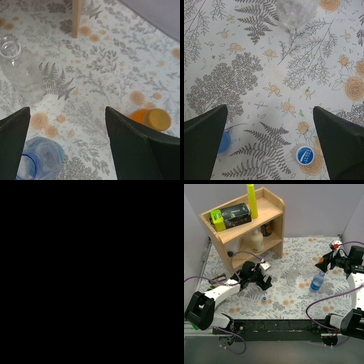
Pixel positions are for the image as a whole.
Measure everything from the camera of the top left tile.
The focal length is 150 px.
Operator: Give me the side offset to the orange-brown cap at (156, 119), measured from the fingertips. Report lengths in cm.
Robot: The lateral offset of the orange-brown cap at (156, 119) from the gripper fingertips is 15.5 centimeters to the right.
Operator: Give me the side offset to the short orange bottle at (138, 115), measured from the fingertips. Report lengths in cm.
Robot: The lateral offset of the short orange bottle at (138, 115) from the gripper fingertips is 14.2 centimeters to the right.
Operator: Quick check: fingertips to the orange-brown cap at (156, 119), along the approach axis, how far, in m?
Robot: In the gripper's forward direction, the gap from the tips to the orange-brown cap at (156, 119) measures 0.046 meters.
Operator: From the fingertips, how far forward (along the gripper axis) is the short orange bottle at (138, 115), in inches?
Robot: The forward offset of the short orange bottle at (138, 115) from the gripper's fingertips along the gripper's pointing direction is 2.9 inches.
